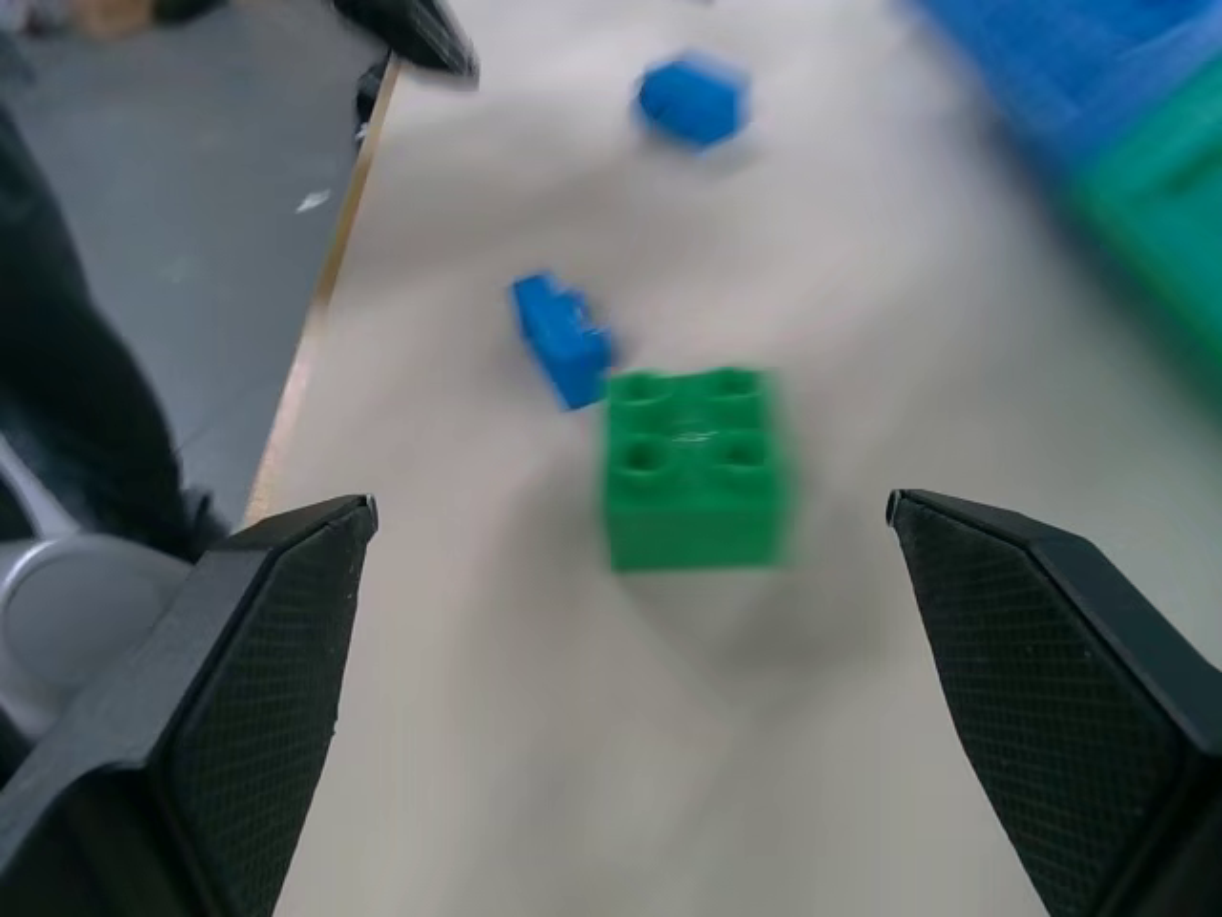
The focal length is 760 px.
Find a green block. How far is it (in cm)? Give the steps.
Position in the image: (695, 465)
Edge pixels: (691, 376), (695, 569)
Size in the image = sqrt((695 - 691)^2 + (569 - 376)^2) = 193 px
Physical size ≈ 3.7 cm
Depth = focal length * physical size / size in the image = 760 * 3.7 / 193 = 14.6 cm
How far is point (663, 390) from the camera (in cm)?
14.5
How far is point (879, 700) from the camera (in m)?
0.12
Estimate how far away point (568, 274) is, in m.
0.21
